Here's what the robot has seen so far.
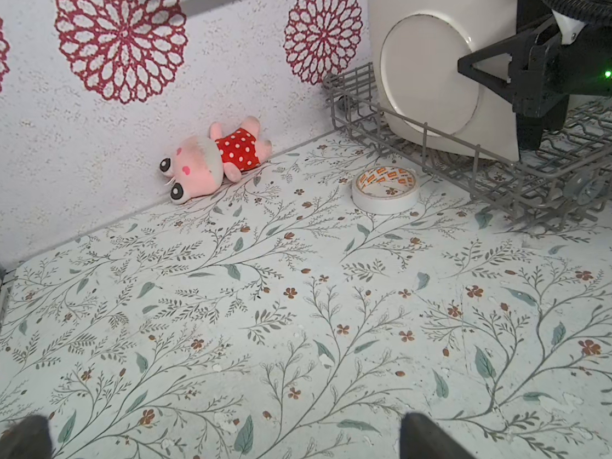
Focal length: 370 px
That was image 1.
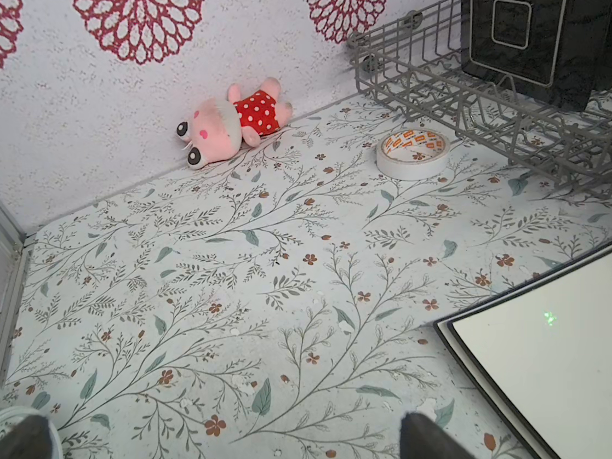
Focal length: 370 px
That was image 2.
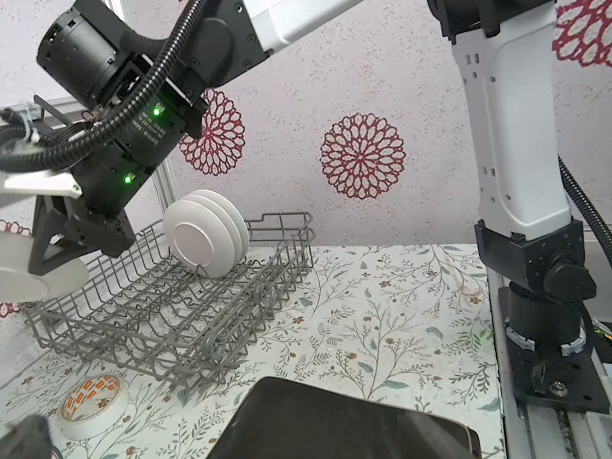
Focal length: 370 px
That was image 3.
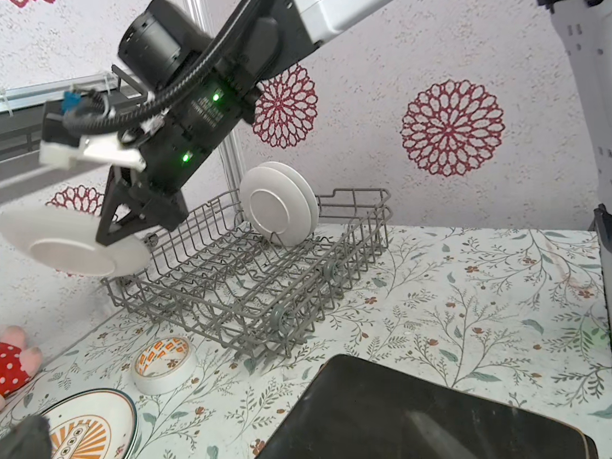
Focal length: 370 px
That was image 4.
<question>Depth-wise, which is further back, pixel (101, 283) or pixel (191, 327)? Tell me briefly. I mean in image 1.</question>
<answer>That's pixel (101, 283).</answer>
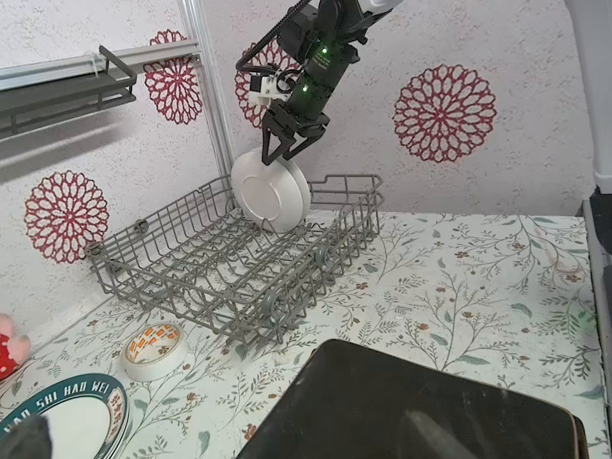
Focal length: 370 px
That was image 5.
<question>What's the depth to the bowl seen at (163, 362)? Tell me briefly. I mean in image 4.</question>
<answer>About 513 millimeters.</answer>
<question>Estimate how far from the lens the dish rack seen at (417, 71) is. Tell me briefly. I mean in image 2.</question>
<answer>It's roughly 687 millimeters from the lens.</answer>
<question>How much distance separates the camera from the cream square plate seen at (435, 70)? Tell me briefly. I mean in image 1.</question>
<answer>515 millimeters.</answer>
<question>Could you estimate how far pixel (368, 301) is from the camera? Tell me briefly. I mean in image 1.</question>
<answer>Pixel (368, 301) sits about 447 millimeters away.</answer>
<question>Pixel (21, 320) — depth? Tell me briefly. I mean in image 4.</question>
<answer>Close to 572 millimeters.</answer>
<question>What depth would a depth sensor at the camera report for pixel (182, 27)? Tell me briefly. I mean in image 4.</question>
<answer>Around 306 millimeters.</answer>
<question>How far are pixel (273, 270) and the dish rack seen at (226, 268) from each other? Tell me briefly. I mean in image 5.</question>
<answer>That's roughly 101 millimeters.</answer>
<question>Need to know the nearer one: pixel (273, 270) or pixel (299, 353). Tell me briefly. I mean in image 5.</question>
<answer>That's pixel (299, 353).</answer>
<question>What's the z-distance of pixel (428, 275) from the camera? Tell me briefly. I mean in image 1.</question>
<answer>469 millimeters, roughly.</answer>
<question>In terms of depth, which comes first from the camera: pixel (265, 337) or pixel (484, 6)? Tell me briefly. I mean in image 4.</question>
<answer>Pixel (265, 337) is closer to the camera.</answer>
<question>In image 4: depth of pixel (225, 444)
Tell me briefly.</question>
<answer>The depth is 401 millimeters.</answer>
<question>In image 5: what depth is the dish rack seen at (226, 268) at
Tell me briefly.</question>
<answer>Around 710 millimeters.</answer>
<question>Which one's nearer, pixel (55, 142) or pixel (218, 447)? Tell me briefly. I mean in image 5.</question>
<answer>pixel (218, 447)</answer>
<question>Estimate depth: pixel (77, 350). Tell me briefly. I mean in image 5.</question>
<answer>Around 544 millimeters.</answer>
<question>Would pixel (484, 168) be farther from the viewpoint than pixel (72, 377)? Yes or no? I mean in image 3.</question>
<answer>No.</answer>
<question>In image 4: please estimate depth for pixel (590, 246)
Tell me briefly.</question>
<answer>It's roughly 658 millimeters from the lens.</answer>
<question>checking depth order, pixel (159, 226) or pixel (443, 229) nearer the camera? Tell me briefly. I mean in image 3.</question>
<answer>pixel (443, 229)</answer>
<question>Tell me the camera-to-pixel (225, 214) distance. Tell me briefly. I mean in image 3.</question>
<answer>Estimated at 726 millimeters.</answer>
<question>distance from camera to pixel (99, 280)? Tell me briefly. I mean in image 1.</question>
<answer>Approximately 521 millimeters.</answer>
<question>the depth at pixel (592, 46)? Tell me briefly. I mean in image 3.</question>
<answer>It's 624 millimeters away.</answer>
